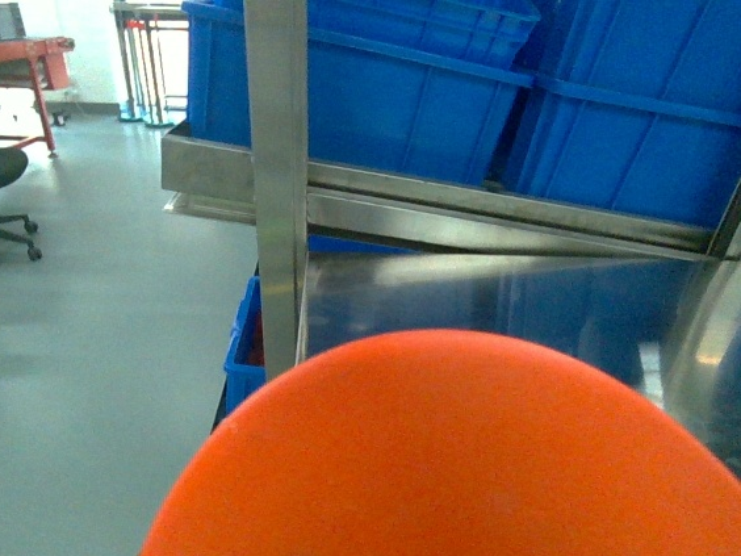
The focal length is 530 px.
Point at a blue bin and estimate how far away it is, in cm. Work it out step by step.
Position in the image: (631, 154)
Opposite edges: (615, 209), (637, 96)
Span in the image = √((637 − 615)² + (209 − 96)²) = 115 px
True span ≈ 15.4 cm
Distance from the camera = focal length × true span / span in the image = 530 × 15.4 / 115 = 71.0 cm
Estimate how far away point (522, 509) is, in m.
0.06
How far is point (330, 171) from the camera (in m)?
0.71
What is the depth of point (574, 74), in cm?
66.8
